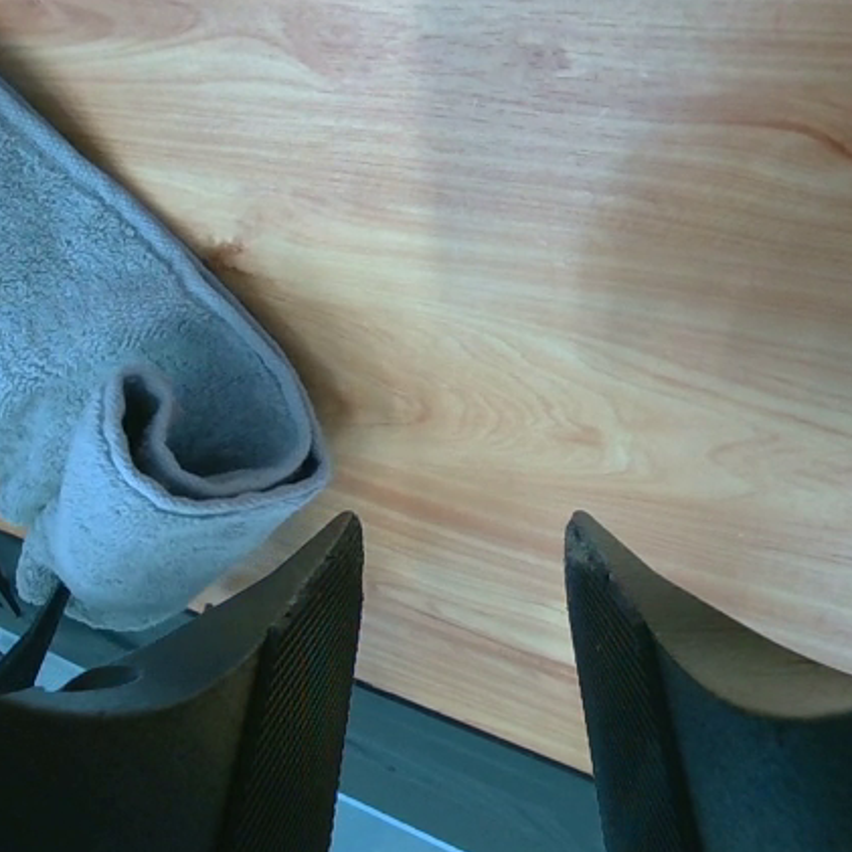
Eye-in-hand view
Would moving the gripper 16 cm in its pointing direction leave it still before the large plain grey terry towel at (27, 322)? Return JSON.
Answer: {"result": false}
How far across, left or right, is the large plain grey terry towel from the jaws, in centimeters? Return JSON. Use signs: + is right.
Answer: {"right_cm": -13.8}
